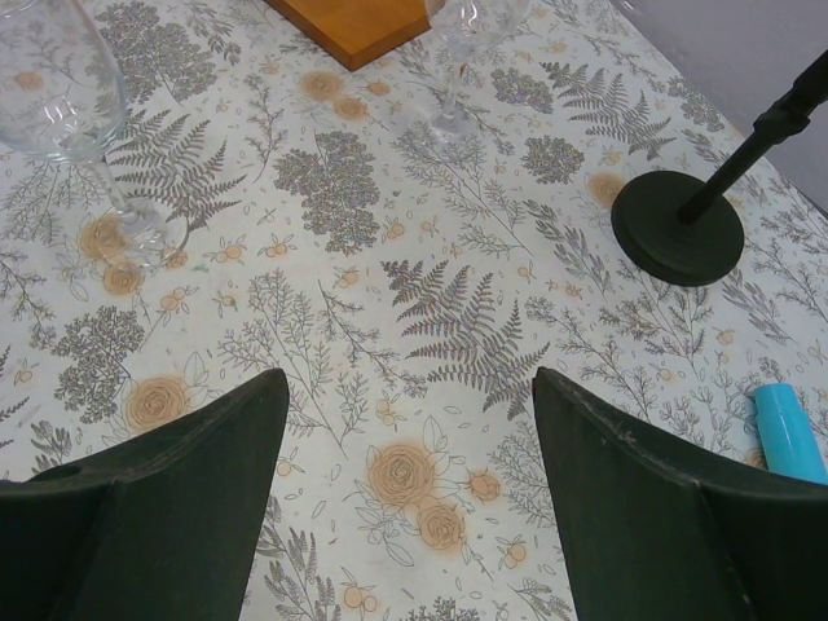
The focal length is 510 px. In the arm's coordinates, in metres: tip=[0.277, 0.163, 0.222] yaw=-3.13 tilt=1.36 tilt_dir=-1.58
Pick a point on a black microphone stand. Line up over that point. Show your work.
Black microphone stand: at (677, 227)
Where the gripper would land: (379, 492)
Error right in the image ≈ 0.245 m
Error up in the image ≈ 0.216 m
Image right, in the arm's axes = (cos(yaw), sin(yaw)) = (cos(-3.13), sin(-3.13)) = (-1.000, -0.012)
Image up, in the arm's axes = (-sin(yaw), cos(yaw)) = (0.012, -1.000)
Move = error right × image right + error up × image up = 0.245 × (-1.000, -0.012) + 0.216 × (0.012, -1.000) = (-0.242, -0.219) m
Goal = tip + move = (0.277, 0.163) + (-0.242, -0.219) = (0.035, -0.056) m
Distance to move = √((-0.242)² + (-0.219)²) = 0.326 m
Already lined up (within 0.02 m)? 0.326 ≥ 0.02, so no
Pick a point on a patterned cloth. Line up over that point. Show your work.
Patterned cloth: at (409, 281)
Where the gripper would land: (379, 492)
Error right in the image ≈ 0.018 m
Error up in the image ≈ 0.160 m
Image right, in the arm's axes = (cos(yaw), sin(yaw)) = (cos(-3.13), sin(-3.13)) = (-1.000, -0.012)
Image up, in the arm's axes = (-sin(yaw), cos(yaw)) = (0.012, -1.000)
Move = error right × image right + error up × image up = 0.018 × (-1.000, -0.012) + 0.160 × (0.012, -1.000) = (-0.016, -0.160) m
Goal = tip + move = (0.277, 0.163) + (-0.016, -0.160) = (0.261, 0.003) m
Distance to move = √((-0.016)² + (-0.160)²) = 0.161 m
Already lined up (within 0.02 m)? 0.161 ≥ 0.02, so no
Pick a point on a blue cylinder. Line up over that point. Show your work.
Blue cylinder: at (789, 443)
Where the gripper would land: (379, 492)
Error right in the image ≈ 0.281 m
Error up in the image ≈ 0.033 m
Image right, in the arm's axes = (cos(yaw), sin(yaw)) = (cos(-3.13), sin(-3.13)) = (-1.000, -0.012)
Image up, in the arm's axes = (-sin(yaw), cos(yaw)) = (0.012, -1.000)
Move = error right × image right + error up × image up = 0.281 × (-1.000, -0.012) + 0.033 × (0.012, -1.000) = (-0.281, -0.036) m
Goal = tip + move = (0.277, 0.163) + (-0.281, -0.036) = (-0.004, 0.127) m
Distance to move = √((-0.281)² + (-0.036)²) = 0.283 m
Already lined up (within 0.02 m)? 0.283 ≥ 0.02, so no
